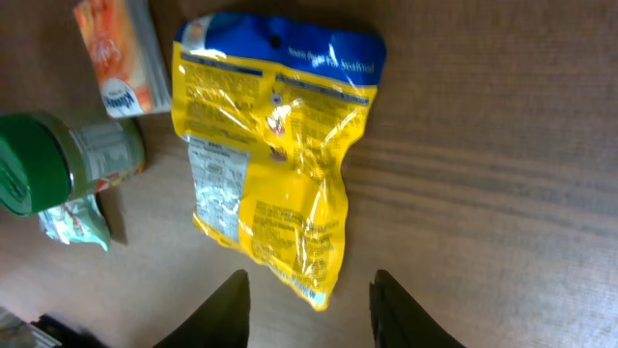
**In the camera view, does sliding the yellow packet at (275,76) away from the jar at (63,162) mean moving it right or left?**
right

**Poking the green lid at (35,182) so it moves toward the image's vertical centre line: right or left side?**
left

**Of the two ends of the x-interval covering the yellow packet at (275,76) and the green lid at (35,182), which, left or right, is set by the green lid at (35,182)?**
left

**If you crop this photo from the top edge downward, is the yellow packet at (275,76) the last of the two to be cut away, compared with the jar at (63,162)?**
no

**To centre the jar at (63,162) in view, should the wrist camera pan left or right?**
left

